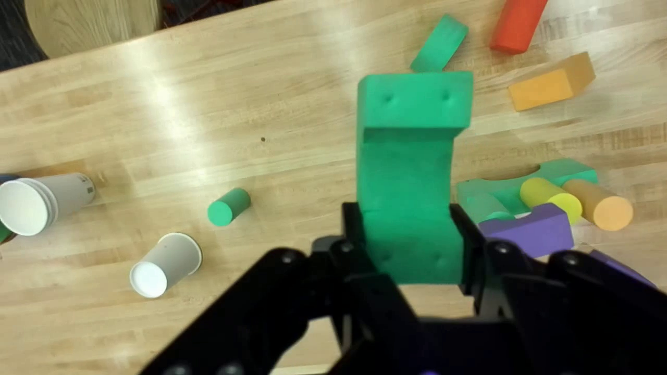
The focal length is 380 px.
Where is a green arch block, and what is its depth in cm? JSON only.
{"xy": [411, 166], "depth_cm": 15.1}
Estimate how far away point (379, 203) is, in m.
0.153
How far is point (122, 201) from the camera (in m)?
0.631
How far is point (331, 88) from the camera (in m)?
0.540
